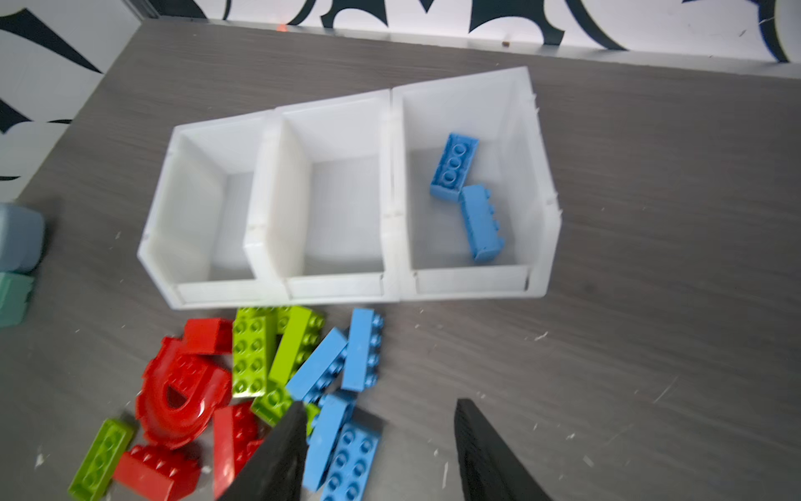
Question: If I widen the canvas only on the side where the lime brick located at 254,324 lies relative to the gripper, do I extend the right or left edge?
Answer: Left.

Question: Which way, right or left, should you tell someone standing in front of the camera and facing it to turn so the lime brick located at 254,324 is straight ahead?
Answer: Right.

